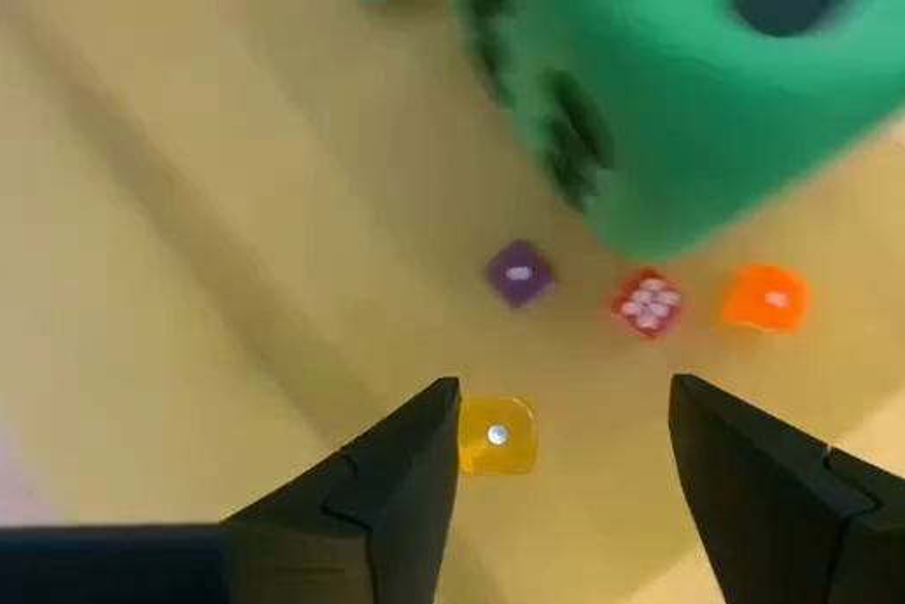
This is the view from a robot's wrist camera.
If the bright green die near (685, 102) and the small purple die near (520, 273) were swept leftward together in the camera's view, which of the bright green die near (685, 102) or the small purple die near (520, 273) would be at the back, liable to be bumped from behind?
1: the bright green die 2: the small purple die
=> 1
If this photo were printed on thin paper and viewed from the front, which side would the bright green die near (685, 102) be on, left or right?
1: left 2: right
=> 2
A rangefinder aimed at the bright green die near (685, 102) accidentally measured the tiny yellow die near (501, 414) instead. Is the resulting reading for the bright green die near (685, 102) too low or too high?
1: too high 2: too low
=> 1
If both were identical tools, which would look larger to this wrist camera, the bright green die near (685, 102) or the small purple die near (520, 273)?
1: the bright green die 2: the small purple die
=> 1
